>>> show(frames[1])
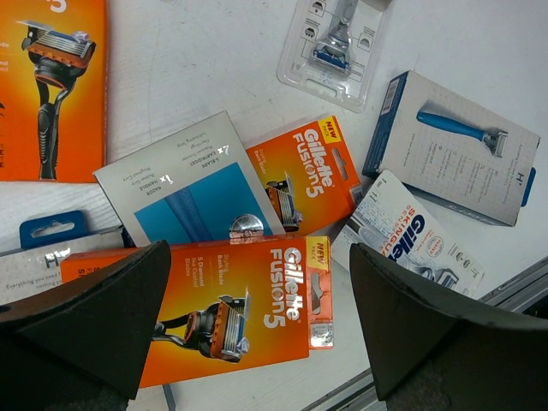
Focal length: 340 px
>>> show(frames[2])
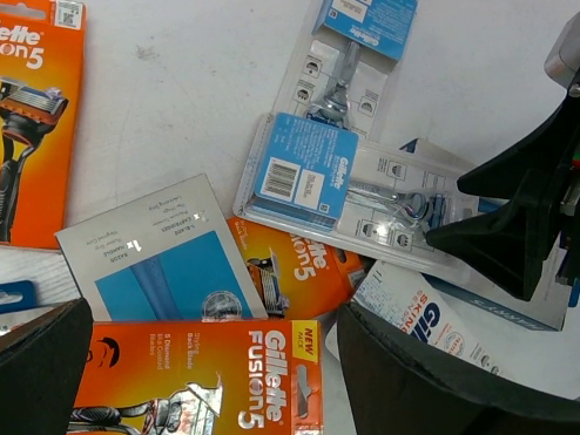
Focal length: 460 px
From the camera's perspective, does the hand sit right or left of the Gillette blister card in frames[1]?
Left.
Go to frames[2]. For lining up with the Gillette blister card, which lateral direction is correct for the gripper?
Left.
